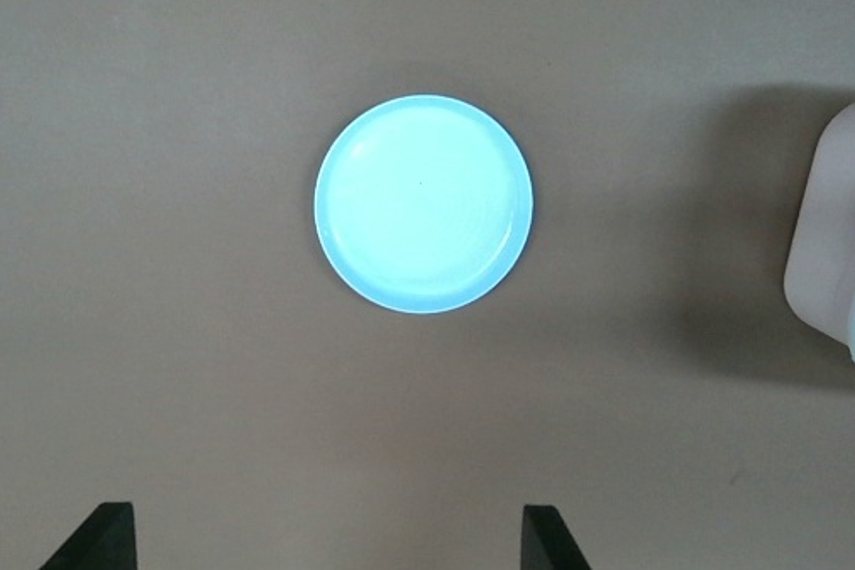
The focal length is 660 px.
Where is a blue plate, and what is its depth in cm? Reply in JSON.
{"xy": [422, 190], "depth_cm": 57.0}
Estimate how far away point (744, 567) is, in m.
0.638
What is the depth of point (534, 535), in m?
0.139
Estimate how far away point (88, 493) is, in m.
0.659
